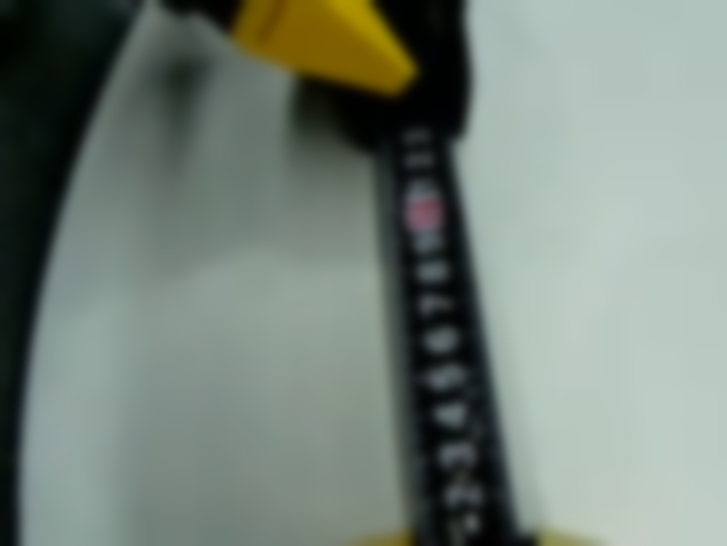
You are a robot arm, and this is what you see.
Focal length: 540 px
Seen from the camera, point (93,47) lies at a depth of 26.3 cm.
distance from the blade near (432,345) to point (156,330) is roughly 9.9 cm
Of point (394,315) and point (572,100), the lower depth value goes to point (394,315).
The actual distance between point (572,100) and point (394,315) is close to 10.6 cm.
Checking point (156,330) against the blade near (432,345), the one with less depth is the blade near (432,345).
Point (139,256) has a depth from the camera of 19.3 cm.
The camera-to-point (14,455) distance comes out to 17.8 cm.
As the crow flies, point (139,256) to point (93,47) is 15.7 cm.
